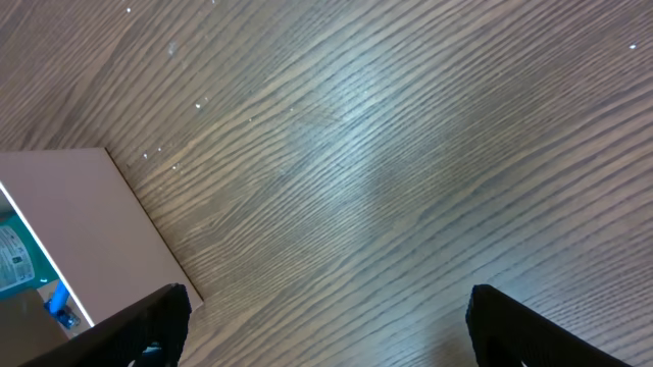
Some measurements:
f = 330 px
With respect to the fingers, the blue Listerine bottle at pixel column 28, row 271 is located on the left.
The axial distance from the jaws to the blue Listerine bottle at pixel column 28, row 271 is seven inches.
